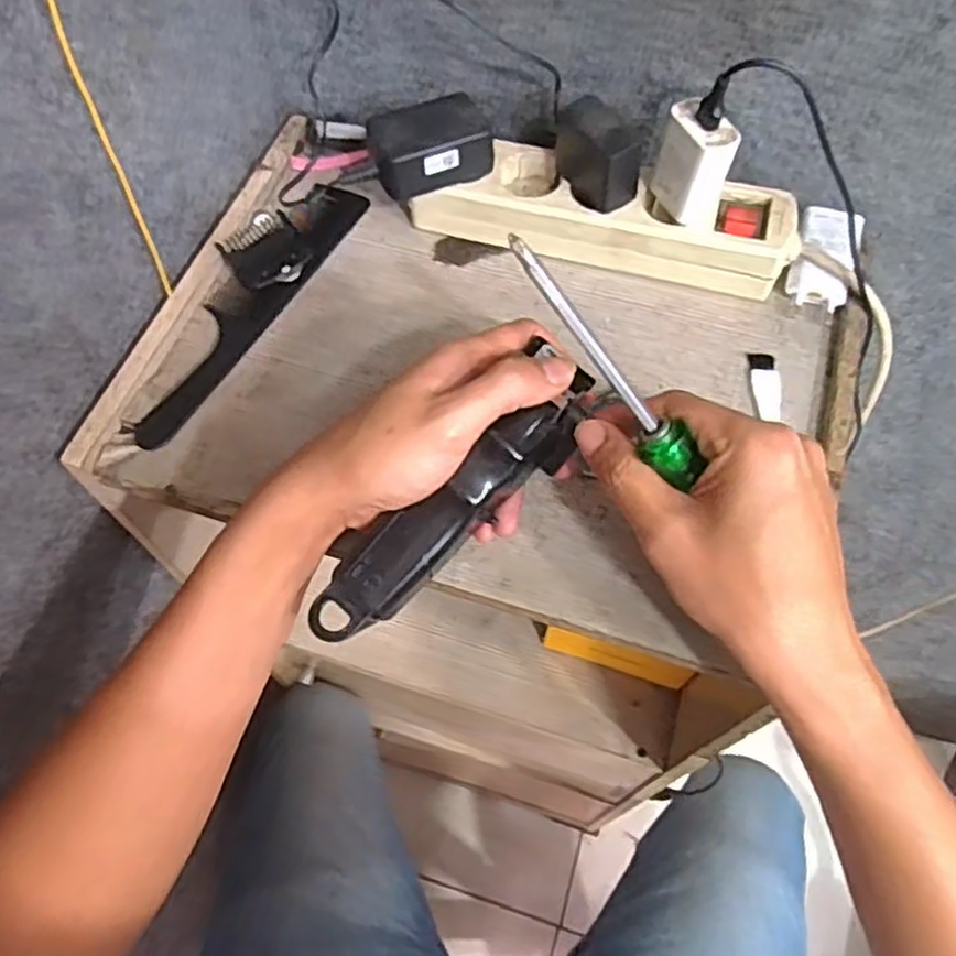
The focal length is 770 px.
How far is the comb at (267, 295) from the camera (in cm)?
47.6
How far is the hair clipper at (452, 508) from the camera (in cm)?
37.0
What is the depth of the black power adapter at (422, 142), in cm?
45.8
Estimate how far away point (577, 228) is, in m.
0.455
